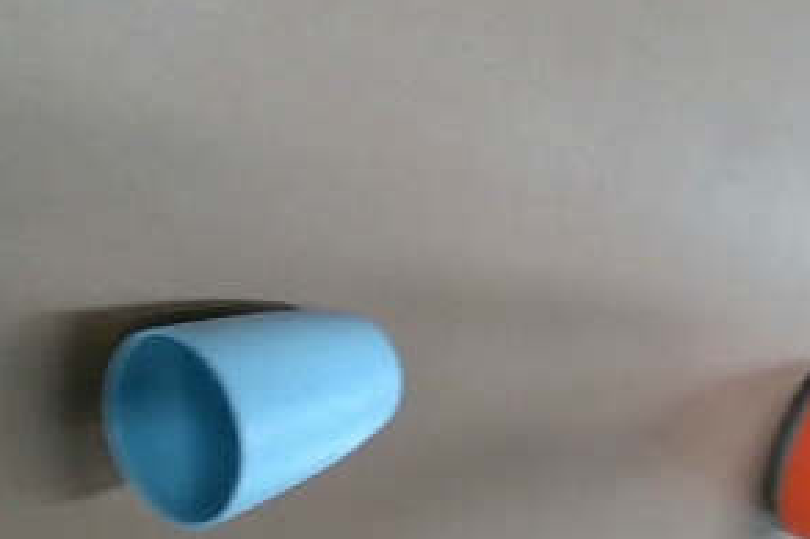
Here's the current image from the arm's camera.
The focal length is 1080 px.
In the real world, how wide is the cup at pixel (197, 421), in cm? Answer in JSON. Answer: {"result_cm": 6.9}
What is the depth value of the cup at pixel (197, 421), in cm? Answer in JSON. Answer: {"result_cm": 41.9}
